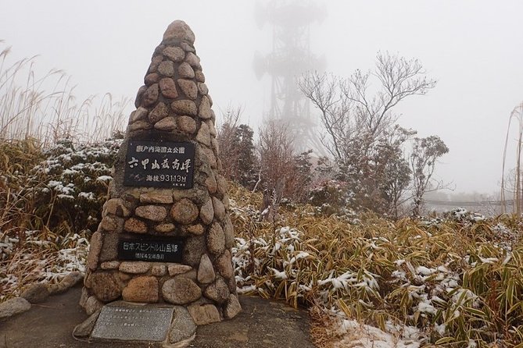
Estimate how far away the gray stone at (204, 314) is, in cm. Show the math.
Edge pixels: (190, 314), (219, 314)
Actual size ≈ 23.4 cm
Size in pixels = 219 - 190 = 29 px
Focal length ≈ 330 px
Depth = focal length × actual size / size in pixels = 330 × 23.4 / 29 = 266.3 cm
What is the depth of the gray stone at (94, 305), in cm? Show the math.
Edge pixels: (85, 312), (100, 302)
Actual size ≈ 14.3 cm
Size in pixels = √((100 - 85)² + (312 - 302)²) = 18 px
Depth = focal length × actual size / size in pixels = 330 × 14.3 / 18 = 262.2 cm
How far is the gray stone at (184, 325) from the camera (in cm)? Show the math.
Edge pixels: (178, 306), (178, 342)
Actual size ≈ 26.1 cm
Size in pixels = 342 - 306 = 36 px
Depth = focal length × actual size / size in pixels = 330 × 26.1 / 36 = 239.2 cm
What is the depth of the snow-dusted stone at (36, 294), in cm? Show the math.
Edge pixels: (20, 296), (48, 286)
Actual size ≈ 25.9 cm
Size in pixels = √((48 - 20)² + (296 - 286)²) = 30 px
Depth = focal length × actual size / size in pixels = 330 × 25.9 / 30 = 284.9 cm
